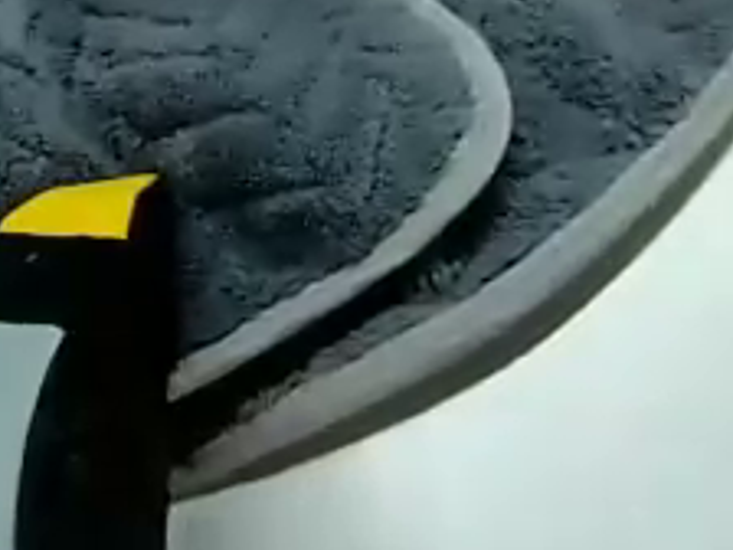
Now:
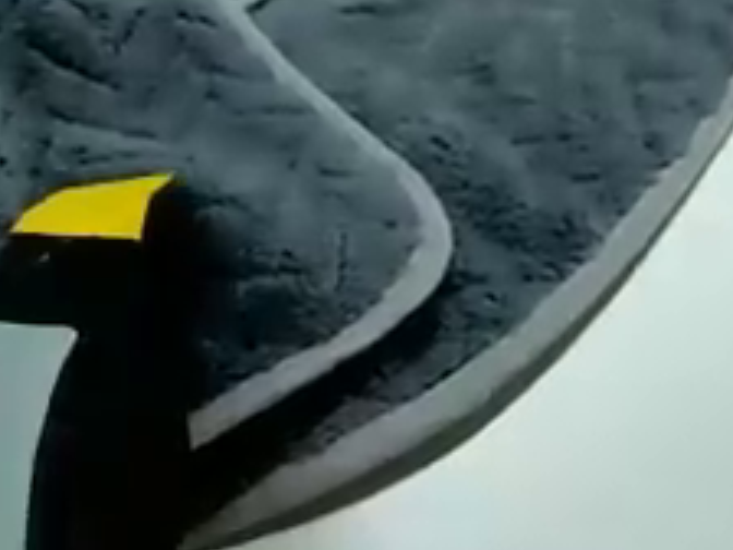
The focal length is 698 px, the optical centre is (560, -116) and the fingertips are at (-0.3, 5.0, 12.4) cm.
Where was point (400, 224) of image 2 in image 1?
[450, 105]
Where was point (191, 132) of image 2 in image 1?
[229, 13]
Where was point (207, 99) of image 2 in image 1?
out of view
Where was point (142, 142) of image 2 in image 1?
[175, 33]
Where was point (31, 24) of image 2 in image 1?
out of view
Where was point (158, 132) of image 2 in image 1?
[194, 17]
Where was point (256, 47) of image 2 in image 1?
out of view
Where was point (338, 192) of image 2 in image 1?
[382, 73]
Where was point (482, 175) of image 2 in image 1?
[562, 26]
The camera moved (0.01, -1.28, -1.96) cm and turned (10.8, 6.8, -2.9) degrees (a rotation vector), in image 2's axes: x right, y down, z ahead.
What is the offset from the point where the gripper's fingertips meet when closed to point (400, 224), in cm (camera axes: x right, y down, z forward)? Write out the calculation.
Match in image 1: (450, 105)
Lens distortion: too large to triangulate
Depth by eye ≈ 13.5 cm
Right of the camera ≈ -3.4 cm
Down from the camera ≈ 7.3 cm
Offset = (right, down, depth) - fingertips = (-3.4, 7.3, 13.5) - (-0.3, 5.0, 12.4) = (-3.1, 2.3, 1.1) cm
Would the fingertips close on that exact spot? no
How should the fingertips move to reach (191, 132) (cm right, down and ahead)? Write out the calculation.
Match in image 1: (229, 13)
Lens distortion: too large to triangulate
Depth by eye ≈ 14.5 cm
Right of the camera ≈ -9.0 cm
Down from the camera ≈ 6.0 cm
Offset = (right, down, depth) - fingertips = (-9.0, 6.0, 14.5) - (-0.3, 5.0, 12.4) = (-8.7, 1.0, 2.1) cm
Would the fingertips close on that exact spot? no
